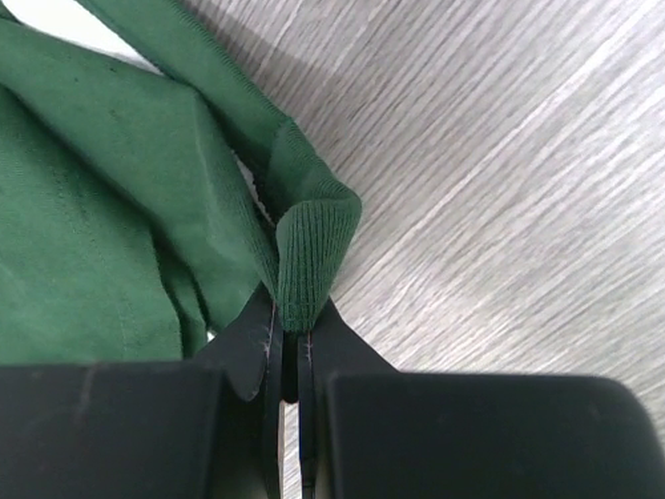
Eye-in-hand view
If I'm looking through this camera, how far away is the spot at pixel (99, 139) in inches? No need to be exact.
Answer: 7
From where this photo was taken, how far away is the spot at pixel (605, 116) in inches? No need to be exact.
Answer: 6
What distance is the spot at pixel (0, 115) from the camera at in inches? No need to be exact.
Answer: 7
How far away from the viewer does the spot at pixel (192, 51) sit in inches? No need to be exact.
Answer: 6
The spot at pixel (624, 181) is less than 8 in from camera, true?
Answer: yes
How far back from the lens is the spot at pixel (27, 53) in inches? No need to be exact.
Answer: 6
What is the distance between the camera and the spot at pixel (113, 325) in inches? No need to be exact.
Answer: 8
